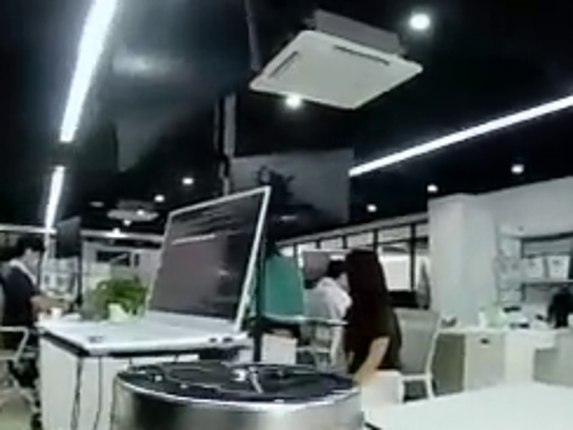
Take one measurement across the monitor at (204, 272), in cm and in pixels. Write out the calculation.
True span ≈ 22.3 cm
Edges: (196, 315), (219, 198)
Span in the image = √((219 − 196)² + (315 − 198)²) = 119 px
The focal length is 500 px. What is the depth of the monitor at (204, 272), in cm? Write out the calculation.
Depth = focal length × true span ÷ span in the image = 500 × 22.3 ÷ 119 = 93.7 cm
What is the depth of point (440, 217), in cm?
543.9
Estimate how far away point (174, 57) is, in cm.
84.8
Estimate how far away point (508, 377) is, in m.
2.936
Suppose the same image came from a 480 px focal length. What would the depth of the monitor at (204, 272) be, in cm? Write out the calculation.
Depth = focal length × true span ÷ span in the image = 480 × 22.3 ÷ 119 = 89.9 cm
